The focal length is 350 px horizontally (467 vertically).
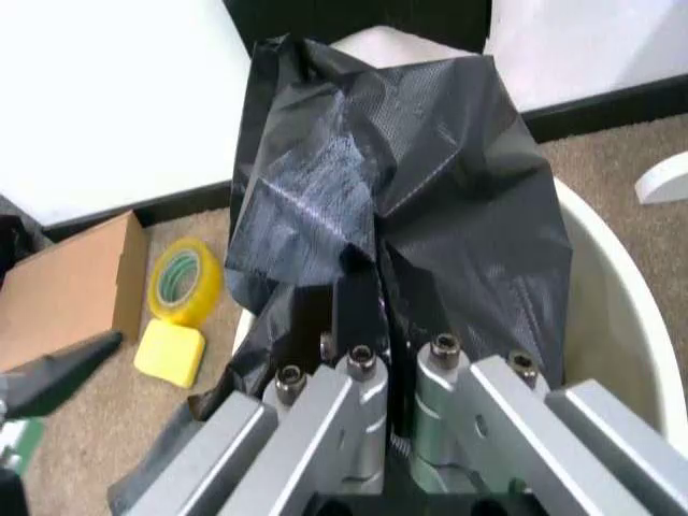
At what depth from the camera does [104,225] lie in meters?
0.69

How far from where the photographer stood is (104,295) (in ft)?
2.02

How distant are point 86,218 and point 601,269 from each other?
0.92 meters

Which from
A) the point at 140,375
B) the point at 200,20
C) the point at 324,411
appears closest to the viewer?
the point at 324,411

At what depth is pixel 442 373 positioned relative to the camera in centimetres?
8.5

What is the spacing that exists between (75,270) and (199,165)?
28.2cm

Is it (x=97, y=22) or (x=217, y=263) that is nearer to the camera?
(x=97, y=22)

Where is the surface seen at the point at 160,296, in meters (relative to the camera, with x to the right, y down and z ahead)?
(-0.310, 0.047, 0.600)

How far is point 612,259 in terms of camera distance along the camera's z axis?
206mm

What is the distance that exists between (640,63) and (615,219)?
163mm

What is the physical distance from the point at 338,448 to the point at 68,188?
2.935ft

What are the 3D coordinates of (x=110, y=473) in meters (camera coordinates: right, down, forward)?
(-0.375, 0.261, 0.563)

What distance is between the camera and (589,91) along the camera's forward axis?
0.51 metres

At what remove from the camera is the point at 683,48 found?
0.46 meters

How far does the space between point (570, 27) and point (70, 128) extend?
803mm

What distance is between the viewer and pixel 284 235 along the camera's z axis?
0.13 m

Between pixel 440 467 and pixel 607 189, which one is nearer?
pixel 440 467

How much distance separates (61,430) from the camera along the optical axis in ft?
2.04

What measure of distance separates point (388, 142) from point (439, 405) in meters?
0.07

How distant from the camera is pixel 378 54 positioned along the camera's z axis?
0.48 metres

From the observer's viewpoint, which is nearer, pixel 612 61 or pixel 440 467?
pixel 440 467

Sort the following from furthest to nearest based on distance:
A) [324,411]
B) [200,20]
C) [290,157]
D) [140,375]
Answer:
[140,375] → [200,20] → [290,157] → [324,411]

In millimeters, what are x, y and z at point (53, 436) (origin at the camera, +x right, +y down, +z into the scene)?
(-517, 239, 622)
